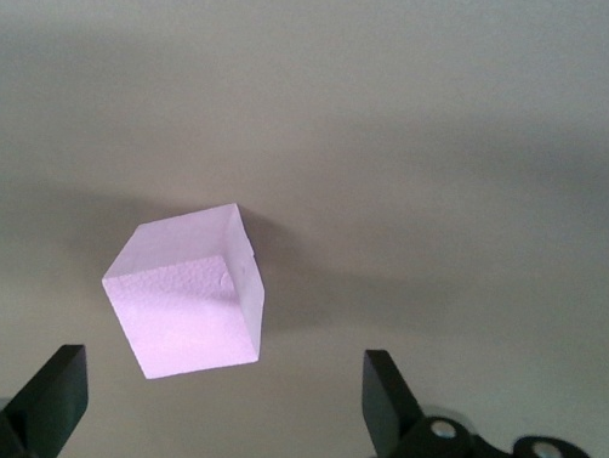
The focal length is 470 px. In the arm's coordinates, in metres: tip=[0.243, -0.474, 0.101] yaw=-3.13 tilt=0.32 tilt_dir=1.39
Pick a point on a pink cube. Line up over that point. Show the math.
Pink cube: at (187, 293)
Going straight down, the gripper lands at: (239, 283)
Error right in the picture ≈ -0.023 m
Error up in the picture ≈ -0.001 m
Picture right, in the arm's axes = (cos(yaw), sin(yaw)) = (cos(-3.13), sin(-3.13)) = (-1.000, -0.012)
Picture up, in the arm's axes = (-sin(yaw), cos(yaw)) = (0.012, -1.000)
Move = error right × picture right + error up × picture up = -0.023 × (-1.000, -0.012) + (-0.001) × (0.012, -1.000) = (0.023, 0.001) m
Goal = tip + move = (0.243, -0.474) + (0.023, 0.001) = (0.266, -0.473) m
Distance to move = √(0.023² + 0.001²) = 0.023 m
Lined up before moving (within 0.02 m)? 0.023 ≥ 0.02, so no
